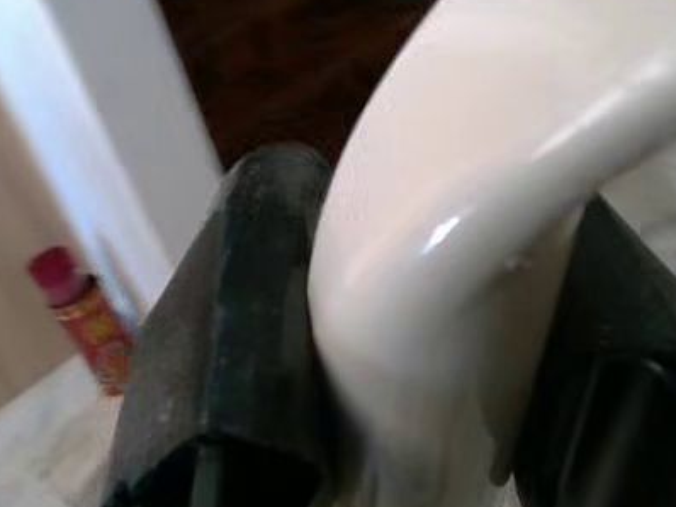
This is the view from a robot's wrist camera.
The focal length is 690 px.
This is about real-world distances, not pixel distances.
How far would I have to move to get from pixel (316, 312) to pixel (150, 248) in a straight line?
1006 mm
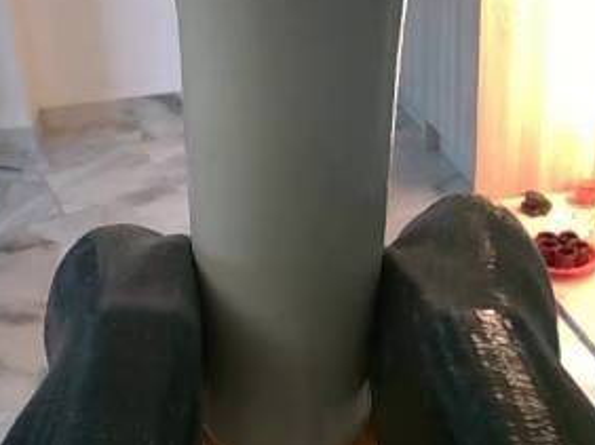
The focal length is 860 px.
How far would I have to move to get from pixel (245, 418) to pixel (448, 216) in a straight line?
36 mm
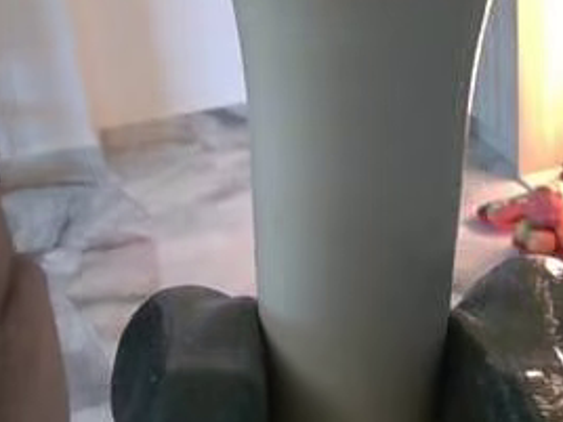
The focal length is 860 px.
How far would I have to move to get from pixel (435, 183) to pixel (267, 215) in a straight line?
16 mm
